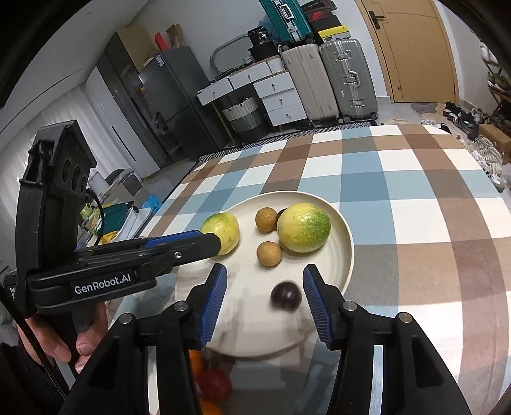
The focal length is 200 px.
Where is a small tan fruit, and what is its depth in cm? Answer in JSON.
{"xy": [268, 251], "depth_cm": 19.1}
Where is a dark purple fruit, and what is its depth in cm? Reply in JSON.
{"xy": [286, 294], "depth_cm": 15.3}
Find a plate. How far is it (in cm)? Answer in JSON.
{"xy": [251, 329], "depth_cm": 16.2}
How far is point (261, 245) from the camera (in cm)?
19.8
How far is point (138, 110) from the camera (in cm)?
199.0
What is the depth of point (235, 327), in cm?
16.8
